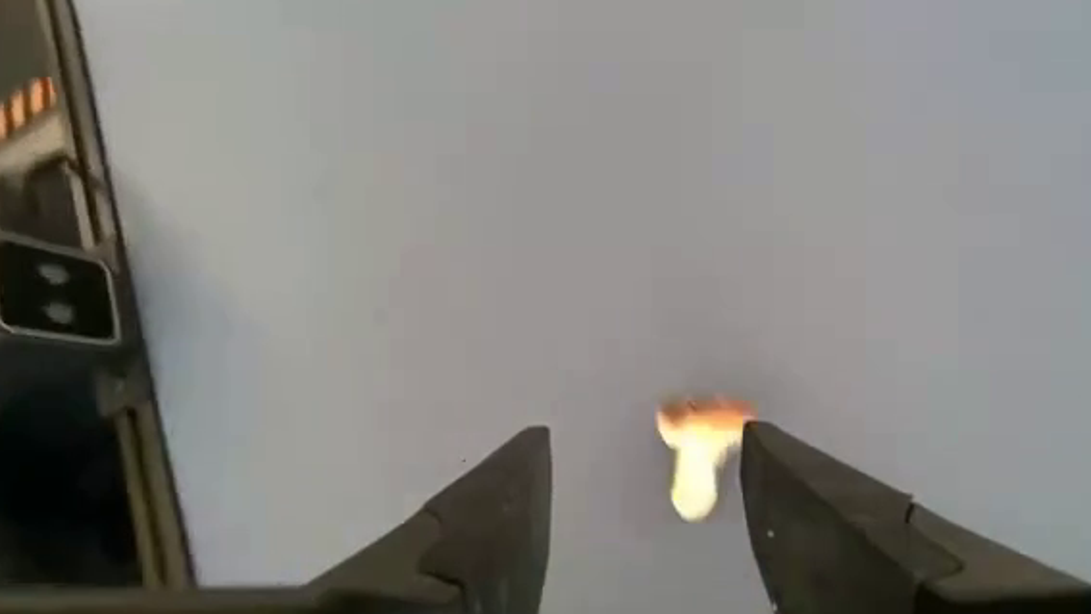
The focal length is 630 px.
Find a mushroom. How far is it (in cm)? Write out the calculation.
Pixel: (699, 457)
Endpoints: (706, 397), (706, 516)
Apparent span = 516 - 397 = 119 px
Physical span ≈ 3.7 cm
Depth = focal length * physical span / apparent span = 630 * 3.7 / 119 = 19.6 cm
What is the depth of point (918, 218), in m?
0.192
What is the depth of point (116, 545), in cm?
26.2
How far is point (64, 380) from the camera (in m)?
0.255
